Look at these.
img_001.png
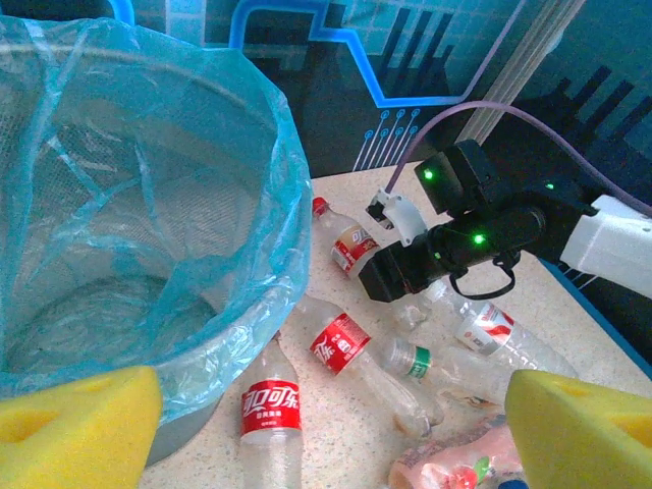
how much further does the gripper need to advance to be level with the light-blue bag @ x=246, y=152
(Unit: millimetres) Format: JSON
{"value_mm": 246}

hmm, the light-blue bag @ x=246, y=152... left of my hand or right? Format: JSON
{"value": "left"}

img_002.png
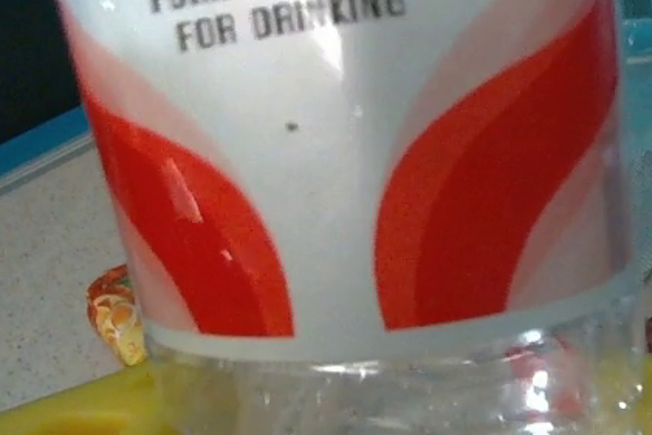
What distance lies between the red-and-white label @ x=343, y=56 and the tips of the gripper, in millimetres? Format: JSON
{"value_mm": 61}

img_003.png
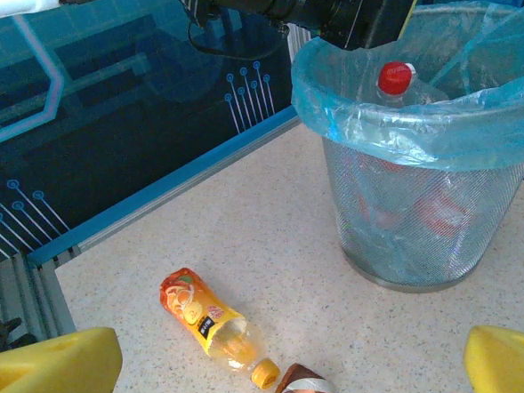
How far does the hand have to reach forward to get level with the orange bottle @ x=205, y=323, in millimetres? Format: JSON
{"value_mm": 254}

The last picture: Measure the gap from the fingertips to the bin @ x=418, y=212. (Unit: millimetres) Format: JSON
{"value_mm": 292}

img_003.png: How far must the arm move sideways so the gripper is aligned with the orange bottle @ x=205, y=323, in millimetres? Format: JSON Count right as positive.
{"right_mm": -100}

